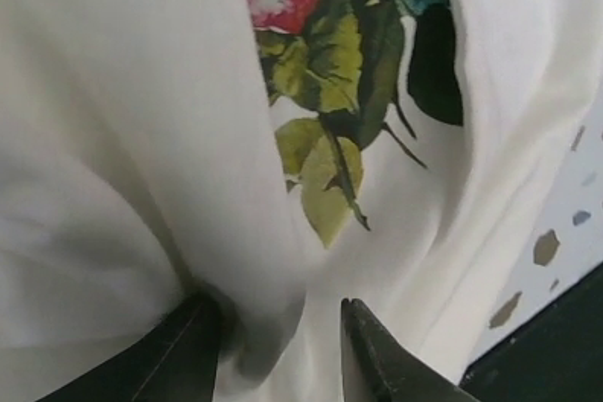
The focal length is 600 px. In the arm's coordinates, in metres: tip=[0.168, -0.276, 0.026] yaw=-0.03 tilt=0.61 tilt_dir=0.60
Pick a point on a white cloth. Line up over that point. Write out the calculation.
White cloth: pixel (32, 17)
Going straight down, the gripper lands at: (259, 283)
Error right in the image ≈ -0.040 m
Error up in the image ≈ 0.068 m
Image right, in the arm's axes = (cos(yaw), sin(yaw)) = (cos(-0.03), sin(-0.03)) = (1.000, -0.030)
Image up, in the arm's axes = (-sin(yaw), cos(yaw)) = (0.030, 1.000)
Move = error right × image right + error up × image up = -0.040 × (1.000, -0.030) + 0.068 × (0.030, 1.000) = (-0.038, 0.069) m
Target = tip + move = (0.168, -0.276) + (-0.038, 0.069) = (0.130, -0.207) m
Length of the move = √((-0.038)² + 0.069²) = 0.079 m
Lined up before moving (within 0.02 m)? 0.079 ≥ 0.02, so no
